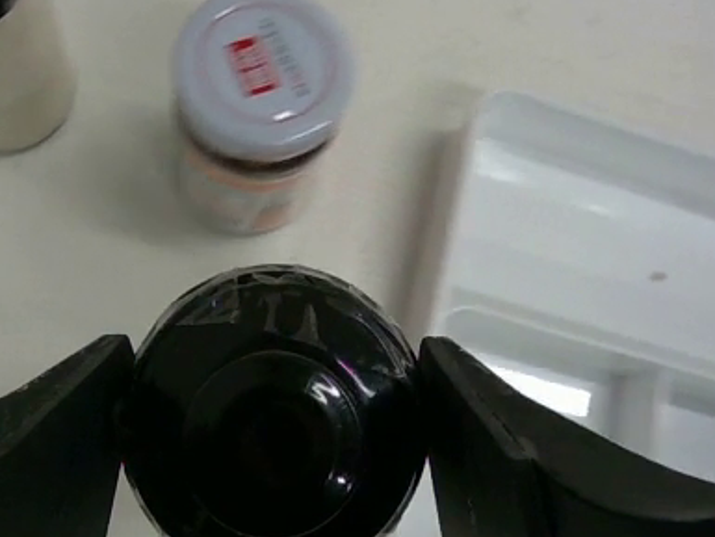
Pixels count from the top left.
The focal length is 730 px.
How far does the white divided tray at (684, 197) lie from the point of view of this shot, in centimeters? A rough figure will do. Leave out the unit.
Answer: 37
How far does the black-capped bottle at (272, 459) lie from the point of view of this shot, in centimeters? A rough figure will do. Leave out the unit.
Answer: 12
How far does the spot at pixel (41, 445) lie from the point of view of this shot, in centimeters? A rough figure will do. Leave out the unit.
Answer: 10
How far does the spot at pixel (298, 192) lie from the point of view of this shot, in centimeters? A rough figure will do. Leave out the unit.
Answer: 29
